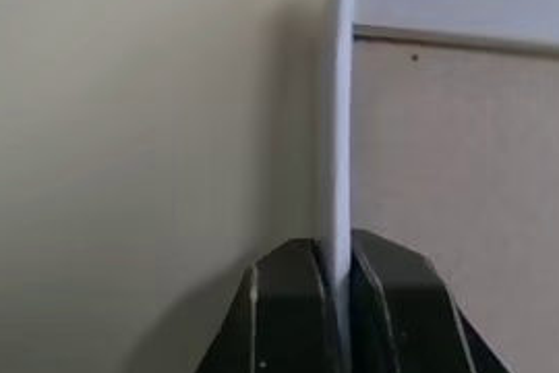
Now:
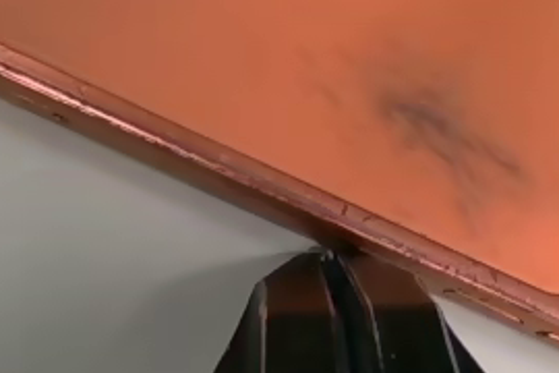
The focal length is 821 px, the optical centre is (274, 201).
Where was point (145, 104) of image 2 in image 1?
out of view
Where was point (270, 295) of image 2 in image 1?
on the gripper
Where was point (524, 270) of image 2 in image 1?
out of view
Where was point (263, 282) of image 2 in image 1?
on the gripper
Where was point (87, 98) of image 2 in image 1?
out of view
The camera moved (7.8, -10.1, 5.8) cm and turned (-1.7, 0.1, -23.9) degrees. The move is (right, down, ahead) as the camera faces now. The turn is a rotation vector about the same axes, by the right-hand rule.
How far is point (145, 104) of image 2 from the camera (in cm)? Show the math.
Same point in image 1: out of view, so can't triangulate
Depth ≈ 9.0 cm
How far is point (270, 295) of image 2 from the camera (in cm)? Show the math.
Same point in image 1: it moves with the camera, so can't triangulate
Depth ≈ 7.8 cm
